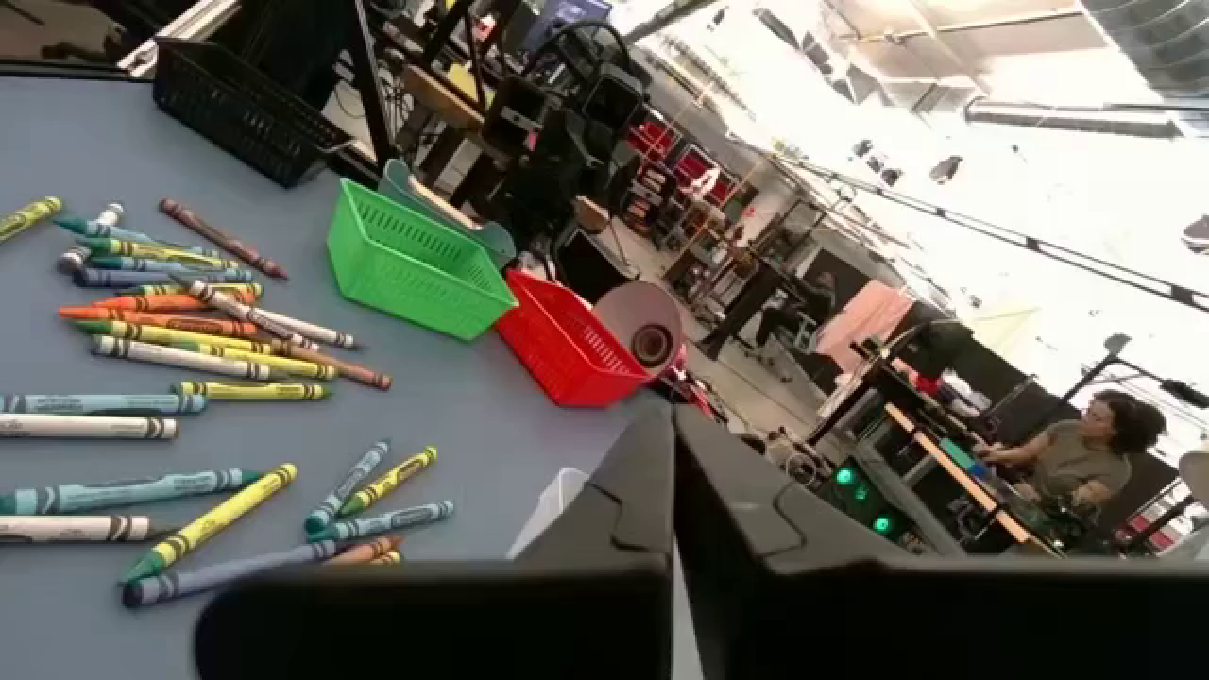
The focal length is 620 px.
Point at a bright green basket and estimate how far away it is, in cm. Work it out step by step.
Position in the image: (418, 272)
Edges: (330, 230), (502, 312)
Span in pixels = sqrt((502 - 330)^2 + (312 - 230)^2) = 191 px
Physical span ≈ 15.6 cm
Distance = focal length * physical span / span in pixels = 620 * 15.6 / 191 = 50.6 cm
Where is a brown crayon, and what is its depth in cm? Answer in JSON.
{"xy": [170, 206], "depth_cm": 39.7}
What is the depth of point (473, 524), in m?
0.35
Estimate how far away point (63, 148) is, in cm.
37.9
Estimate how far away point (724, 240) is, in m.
3.94
